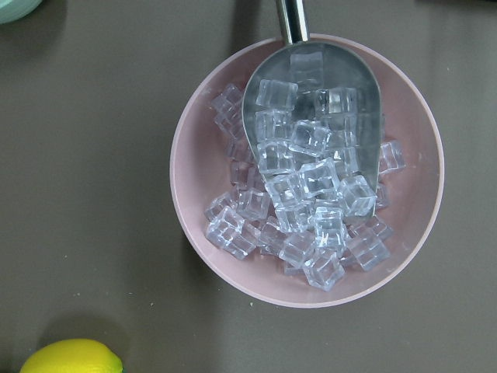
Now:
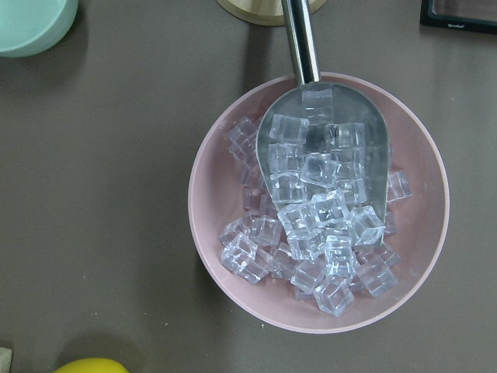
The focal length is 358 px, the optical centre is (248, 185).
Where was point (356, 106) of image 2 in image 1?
[348, 70]
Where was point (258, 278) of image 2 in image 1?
[245, 253]
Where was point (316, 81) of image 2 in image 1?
[305, 40]
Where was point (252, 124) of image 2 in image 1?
[239, 92]
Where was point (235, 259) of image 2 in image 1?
[221, 234]
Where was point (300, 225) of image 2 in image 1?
[288, 195]
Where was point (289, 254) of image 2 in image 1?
[277, 228]
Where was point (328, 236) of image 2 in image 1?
[318, 208]
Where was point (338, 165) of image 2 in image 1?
[329, 132]
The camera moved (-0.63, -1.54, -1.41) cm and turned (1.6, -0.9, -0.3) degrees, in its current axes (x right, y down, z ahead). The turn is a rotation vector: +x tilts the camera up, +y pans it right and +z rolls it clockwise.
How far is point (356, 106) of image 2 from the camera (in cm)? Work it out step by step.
Same point in image 1: (348, 70)
Lens distortion: small
Without the rotation = (348, 70) rotated by (-1.6, 0.9, 0.3) degrees = (354, 81)
Shift in y = 81 - 106 = -25 px
Pixels from centre = 81 - 185 = -104 px
Depth = (focal length × move down - pixels from centre × move ahead) / shift = (358 × (-1.54) - (-104) × (-1.41)) / (-25) = (-551.32 - 146.64) / (-25) = -697.96 / (-25) = 27.9 cm
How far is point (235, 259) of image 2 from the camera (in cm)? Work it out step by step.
Same point in image 1: (221, 234)
Lens distortion: small
Without the rotation = (221, 234) rotated by (-1.6, 0.9, 0.3) degrees = (226, 244)
Shift in y = 244 - 259 = -15 px
Pixels from centre = 244 - 185 = 59 px
Depth = (focal length × move down - pixels from centre × move ahead) / shift = (358 × (-1.54) - 59 × (-1.41)) / (-15) = (-551.32 - (-83.19)) / (-15) = -468.13 / (-15) = 31.2 cm
